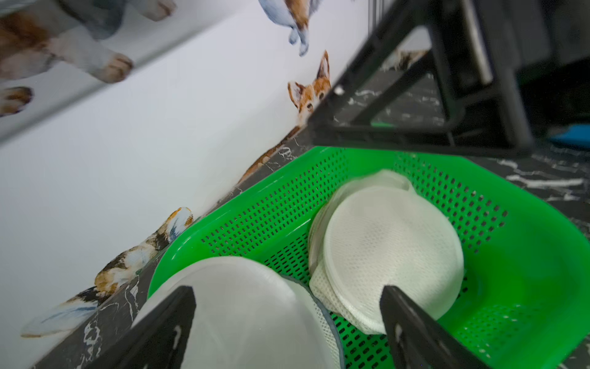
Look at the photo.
Determine the displacement, expressed in the gripper frame, that brings the fingertips to the green basket @ (517, 315). Report lengths in centimeters. Answer in a sentence.
The TCP reaches the green basket @ (517, 315) after a tool-frame translation of 18.3 centimetres right, 7.7 centimetres down and 3.9 centimetres forward.

